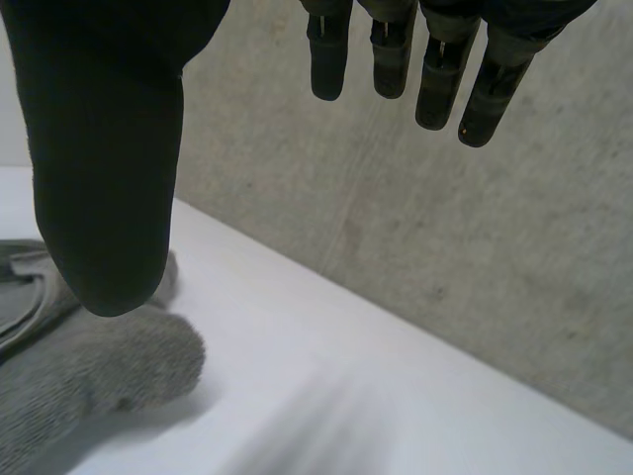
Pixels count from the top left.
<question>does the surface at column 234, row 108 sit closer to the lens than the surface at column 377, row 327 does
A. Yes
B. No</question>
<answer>B. No</answer>
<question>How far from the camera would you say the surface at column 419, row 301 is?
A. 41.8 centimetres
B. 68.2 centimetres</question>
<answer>B. 68.2 centimetres</answer>
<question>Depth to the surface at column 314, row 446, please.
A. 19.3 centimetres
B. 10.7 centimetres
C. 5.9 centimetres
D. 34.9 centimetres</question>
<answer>D. 34.9 centimetres</answer>
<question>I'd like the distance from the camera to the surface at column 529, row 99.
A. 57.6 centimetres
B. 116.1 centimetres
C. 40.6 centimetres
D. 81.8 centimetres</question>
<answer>A. 57.6 centimetres</answer>
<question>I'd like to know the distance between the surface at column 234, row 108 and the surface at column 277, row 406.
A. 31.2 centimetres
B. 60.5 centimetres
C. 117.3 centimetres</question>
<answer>B. 60.5 centimetres</answer>
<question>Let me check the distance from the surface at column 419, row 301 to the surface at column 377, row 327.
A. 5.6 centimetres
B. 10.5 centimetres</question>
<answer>B. 10.5 centimetres</answer>
